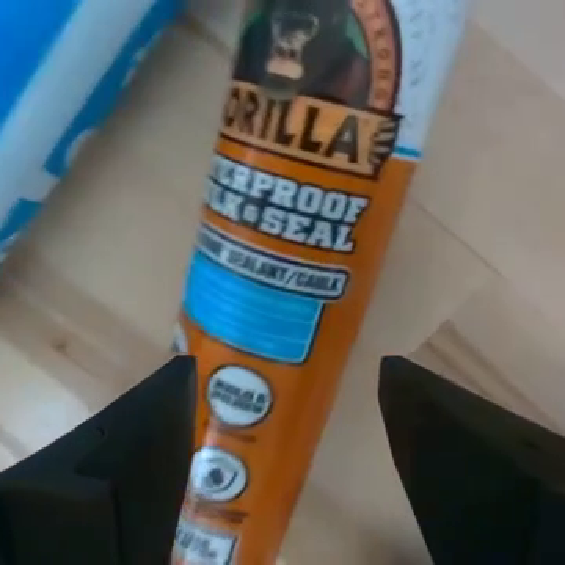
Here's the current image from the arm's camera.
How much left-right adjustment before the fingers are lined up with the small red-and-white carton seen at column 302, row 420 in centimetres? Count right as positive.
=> no small red-and-white carton in view
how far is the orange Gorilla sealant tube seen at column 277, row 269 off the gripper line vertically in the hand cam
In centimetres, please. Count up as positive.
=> 1.9
